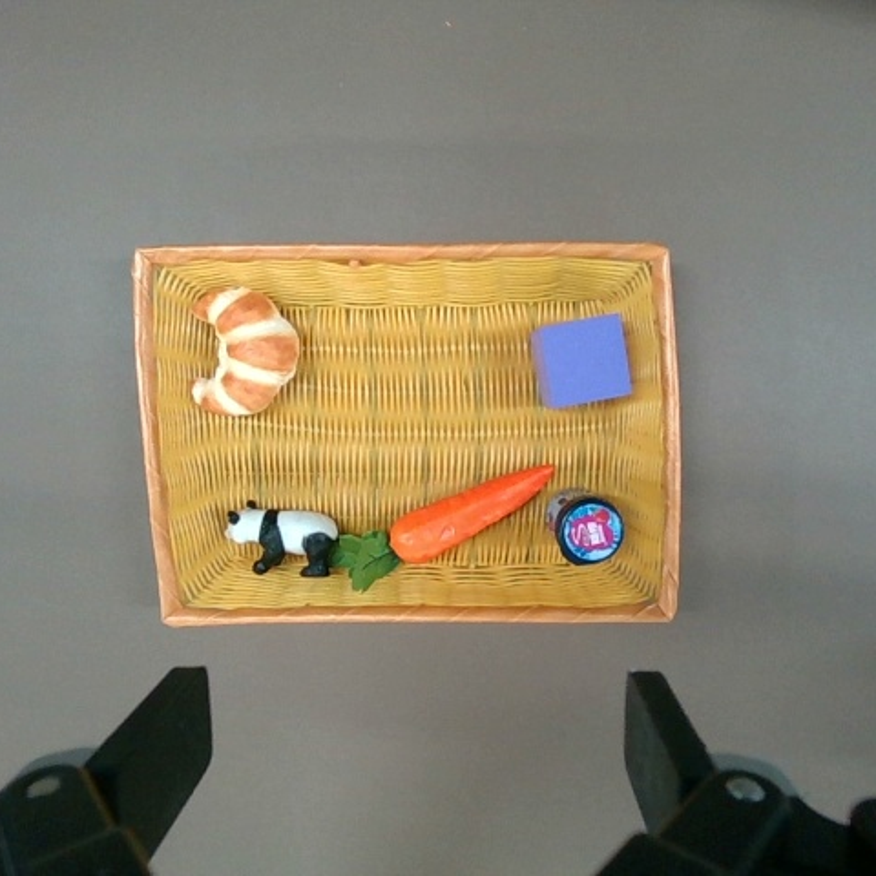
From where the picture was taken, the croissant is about 53.1 centimeters away.
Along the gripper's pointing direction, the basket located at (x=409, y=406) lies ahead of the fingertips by 42.7 centimeters.
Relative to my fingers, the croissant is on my left.
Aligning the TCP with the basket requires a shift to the left.
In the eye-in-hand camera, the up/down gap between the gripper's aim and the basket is 5.8 centimeters up.
